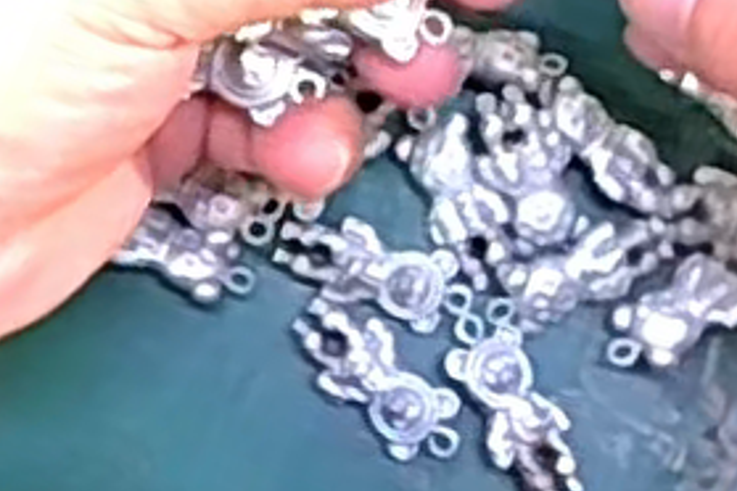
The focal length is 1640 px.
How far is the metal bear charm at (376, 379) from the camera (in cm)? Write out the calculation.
Opposite edges: (305, 308), (454, 455)
True size ≈ 3.6 cm
Size in pixels = √((454 − 305)² + (455 − 308)²) = 209 px
Depth = focal length × true size / size in pixels = 1640 × 3.6 / 209 = 28.2 cm
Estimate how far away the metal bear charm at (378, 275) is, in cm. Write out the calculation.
Opposite edges: (285, 230), (451, 290)
True size ≈ 3.0 cm
Size in pixels = √((451 − 285)² + (290 − 230)²) = 177 px
Depth = focal length × true size / size in pixels = 1640 × 3.0 / 177 = 27.8 cm
